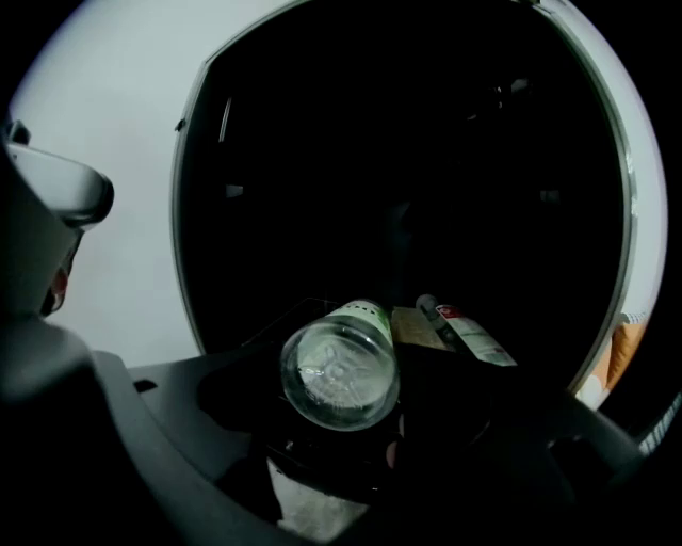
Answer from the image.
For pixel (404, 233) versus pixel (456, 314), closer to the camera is pixel (456, 314).
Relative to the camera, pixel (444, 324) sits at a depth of 0.14 metres.
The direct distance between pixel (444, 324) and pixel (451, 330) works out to 0.01 metres.
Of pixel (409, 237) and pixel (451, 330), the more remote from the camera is pixel (409, 237).
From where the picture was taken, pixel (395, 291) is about 0.35 metres away.
